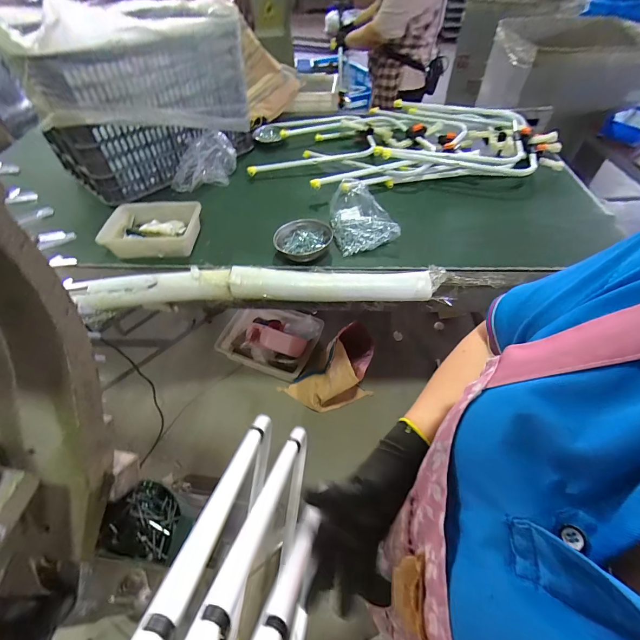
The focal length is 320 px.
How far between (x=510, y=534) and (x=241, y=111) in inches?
49.76

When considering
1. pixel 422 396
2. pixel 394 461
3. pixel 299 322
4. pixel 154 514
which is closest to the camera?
pixel 394 461

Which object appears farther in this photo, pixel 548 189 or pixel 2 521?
pixel 548 189

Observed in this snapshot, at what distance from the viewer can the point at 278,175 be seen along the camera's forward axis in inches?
44.51

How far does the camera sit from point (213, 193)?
1114 millimetres

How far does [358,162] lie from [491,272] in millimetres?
648

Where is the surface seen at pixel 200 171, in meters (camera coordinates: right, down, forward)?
(-0.396, -0.491, 1.060)

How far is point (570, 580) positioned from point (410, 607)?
4.53 inches

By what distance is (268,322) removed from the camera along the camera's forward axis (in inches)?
70.45

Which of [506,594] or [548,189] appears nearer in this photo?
[506,594]

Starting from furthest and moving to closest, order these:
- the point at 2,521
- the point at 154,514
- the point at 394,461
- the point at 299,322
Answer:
the point at 299,322
the point at 154,514
the point at 394,461
the point at 2,521

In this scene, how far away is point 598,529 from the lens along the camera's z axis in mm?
154

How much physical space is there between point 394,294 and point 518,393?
1.925ft

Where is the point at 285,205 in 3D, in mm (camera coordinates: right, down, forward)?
(-129, -429, 1203)

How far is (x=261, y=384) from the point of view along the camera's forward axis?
1580 millimetres

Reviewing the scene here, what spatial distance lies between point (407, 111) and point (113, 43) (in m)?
1.136

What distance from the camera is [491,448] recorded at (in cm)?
19.4

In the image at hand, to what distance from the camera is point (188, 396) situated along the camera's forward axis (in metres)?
1.616

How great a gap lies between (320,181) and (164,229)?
47.1cm

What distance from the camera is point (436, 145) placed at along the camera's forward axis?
4.123 feet

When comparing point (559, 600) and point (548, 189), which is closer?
point (559, 600)

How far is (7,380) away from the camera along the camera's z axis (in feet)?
0.523

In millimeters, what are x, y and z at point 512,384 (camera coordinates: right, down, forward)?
(128, 43, 213)
